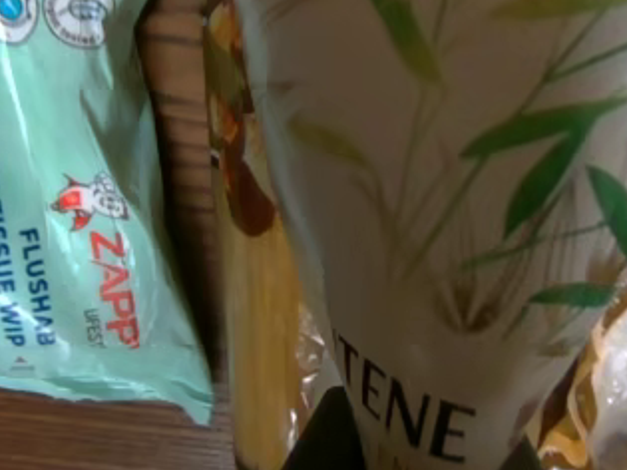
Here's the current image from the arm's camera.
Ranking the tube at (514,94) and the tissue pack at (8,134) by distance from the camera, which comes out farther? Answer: the tissue pack
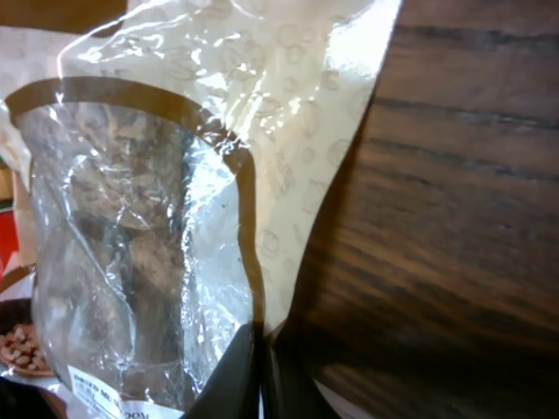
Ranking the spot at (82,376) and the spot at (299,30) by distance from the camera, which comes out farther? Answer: the spot at (82,376)
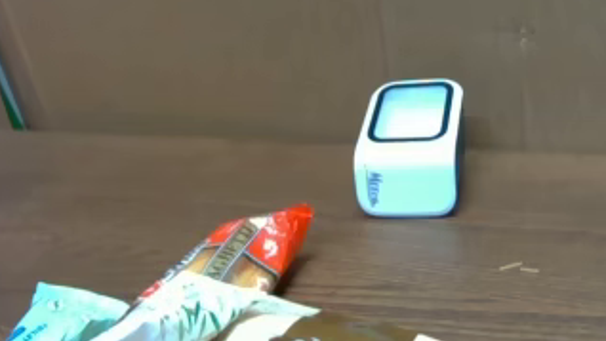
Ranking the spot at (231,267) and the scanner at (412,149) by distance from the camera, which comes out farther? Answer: the scanner at (412,149)
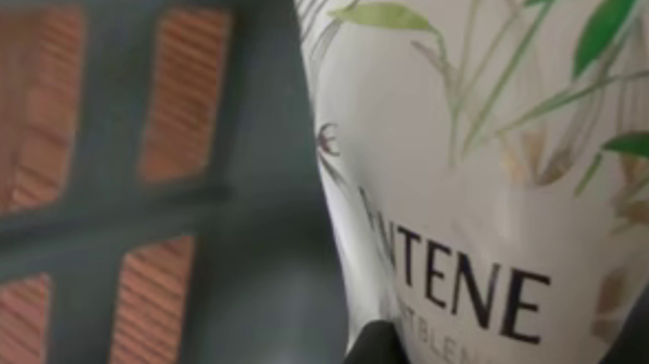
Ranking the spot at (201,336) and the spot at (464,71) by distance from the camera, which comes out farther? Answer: the spot at (201,336)
